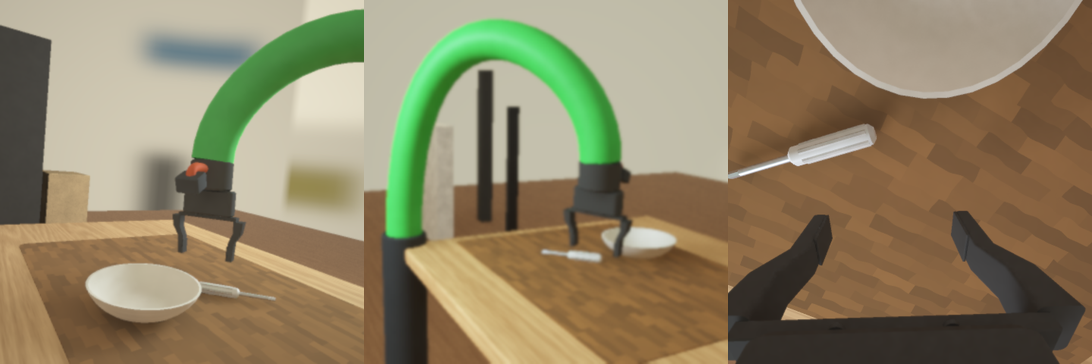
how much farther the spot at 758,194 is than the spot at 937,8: 37 mm.
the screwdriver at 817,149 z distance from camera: 134 mm.
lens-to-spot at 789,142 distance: 145 mm.
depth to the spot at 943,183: 165 mm.
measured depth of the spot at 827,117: 141 mm.
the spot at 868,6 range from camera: 117 mm.
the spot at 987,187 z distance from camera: 168 mm.
